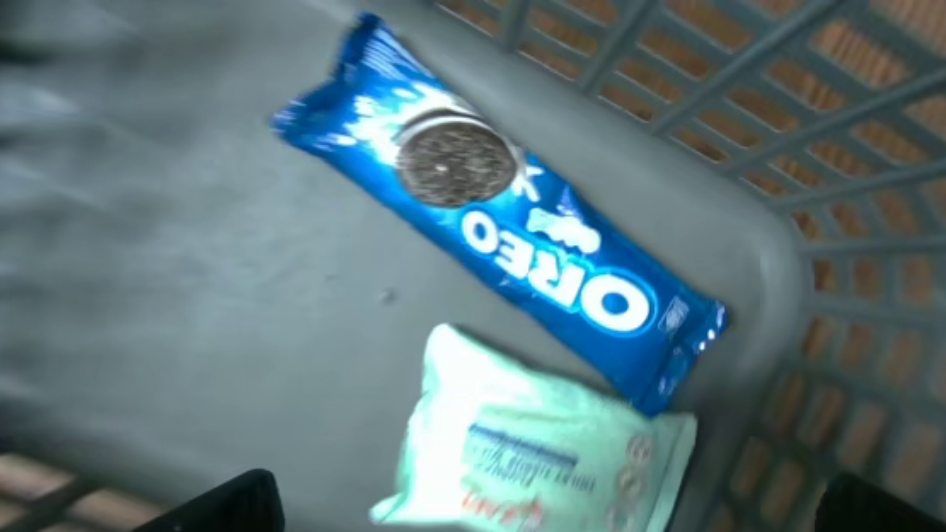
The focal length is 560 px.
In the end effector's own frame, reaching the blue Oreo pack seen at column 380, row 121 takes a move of 6.3 cm left, 4.3 cm up and 15.0 cm forward.
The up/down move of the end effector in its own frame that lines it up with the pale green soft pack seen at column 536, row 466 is 8.9 cm down.
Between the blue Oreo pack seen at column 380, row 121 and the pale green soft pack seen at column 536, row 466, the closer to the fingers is the pale green soft pack.
